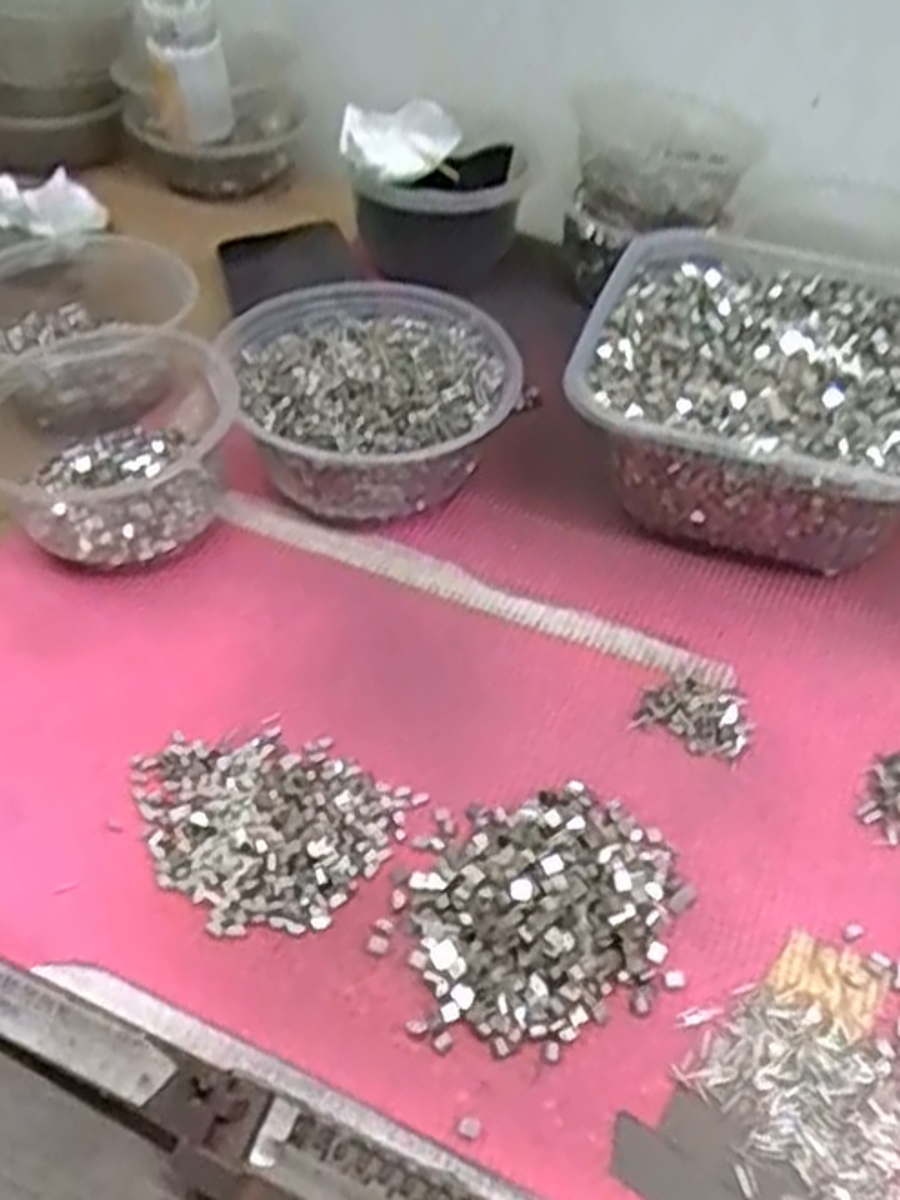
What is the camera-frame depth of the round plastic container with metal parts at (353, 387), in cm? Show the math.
Edge pixels: (240, 397), (526, 397)
True span across the view ≈ 13.5 cm
Span in the image = 526 - 240 = 286 px
Focal length ≈ 1190 px
Depth = focal length * true span / span in the image = 1190 * 13.5 / 286 = 56.2 cm
